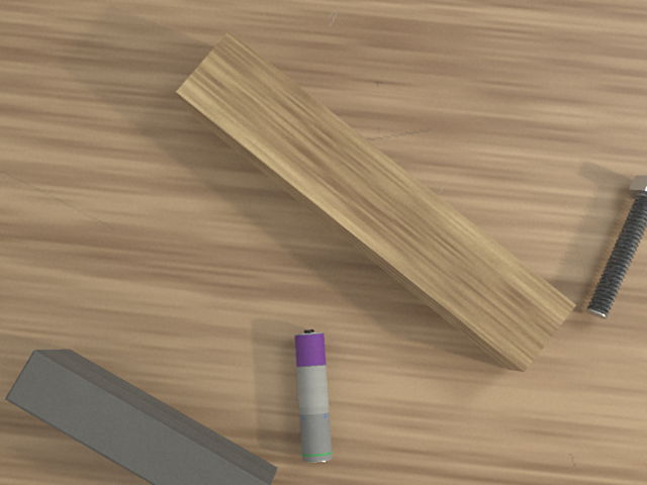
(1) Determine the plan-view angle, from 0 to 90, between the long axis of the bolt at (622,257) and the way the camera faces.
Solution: 28°
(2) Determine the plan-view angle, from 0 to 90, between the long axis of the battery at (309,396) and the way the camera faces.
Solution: 2°
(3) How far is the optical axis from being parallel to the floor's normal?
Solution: 7°
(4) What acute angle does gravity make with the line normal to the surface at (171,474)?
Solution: 0°
